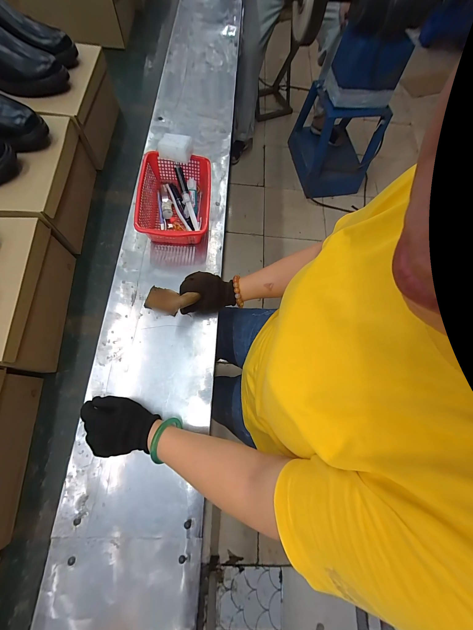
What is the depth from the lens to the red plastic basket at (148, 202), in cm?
55.7
